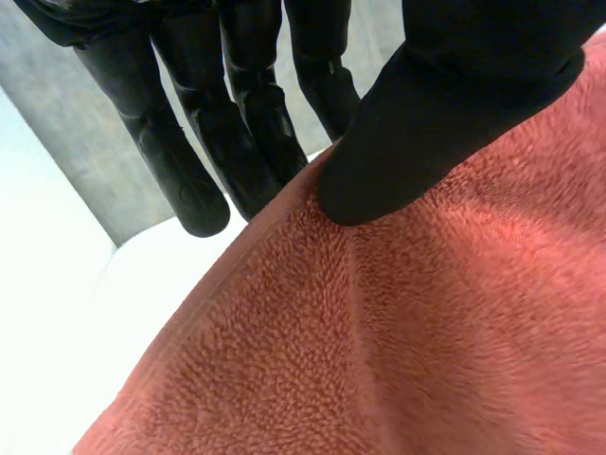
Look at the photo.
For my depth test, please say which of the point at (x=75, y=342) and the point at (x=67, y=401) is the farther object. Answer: The point at (x=75, y=342) is the farther one.
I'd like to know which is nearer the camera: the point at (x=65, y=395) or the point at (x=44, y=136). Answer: The point at (x=65, y=395), I think.
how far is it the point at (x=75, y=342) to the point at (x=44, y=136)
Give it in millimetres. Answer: 357 millimeters
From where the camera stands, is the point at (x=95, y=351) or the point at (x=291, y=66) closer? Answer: It looks like the point at (x=95, y=351) is nearer.
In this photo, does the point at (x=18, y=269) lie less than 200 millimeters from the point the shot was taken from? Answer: No
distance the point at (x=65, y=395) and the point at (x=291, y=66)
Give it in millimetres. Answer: 552 millimeters or so.
